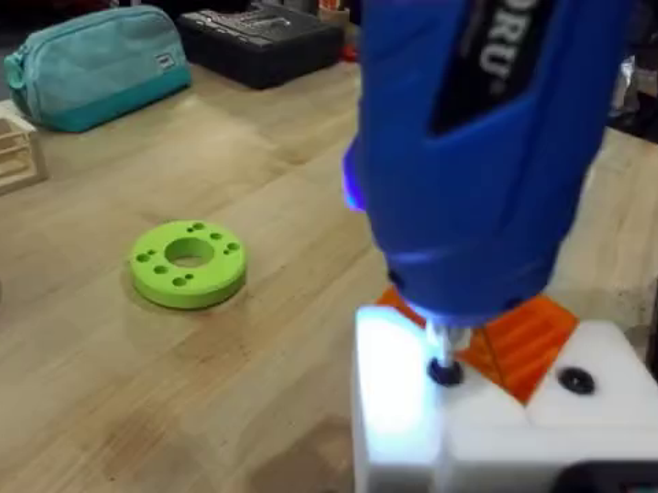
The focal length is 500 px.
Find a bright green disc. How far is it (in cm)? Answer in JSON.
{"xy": [188, 262], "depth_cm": 40.8}
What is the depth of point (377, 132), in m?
0.093
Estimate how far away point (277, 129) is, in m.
0.628
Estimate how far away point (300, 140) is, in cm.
61.6
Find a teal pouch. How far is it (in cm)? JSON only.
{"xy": [96, 66], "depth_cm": 54.5}
